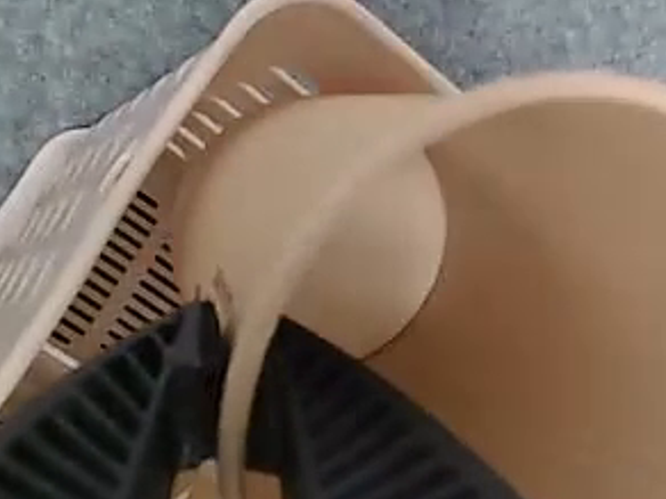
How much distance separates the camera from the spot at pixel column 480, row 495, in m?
Roughly 0.101 m.
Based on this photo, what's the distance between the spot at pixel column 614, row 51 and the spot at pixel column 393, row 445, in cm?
I'd say 34.0 cm.
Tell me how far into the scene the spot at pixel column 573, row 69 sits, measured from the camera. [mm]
That's 406 mm.
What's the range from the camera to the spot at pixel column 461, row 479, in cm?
It's about 10.3 cm away.
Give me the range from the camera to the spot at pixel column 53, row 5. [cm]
Around 31.0 cm.
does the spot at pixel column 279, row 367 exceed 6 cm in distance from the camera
Yes
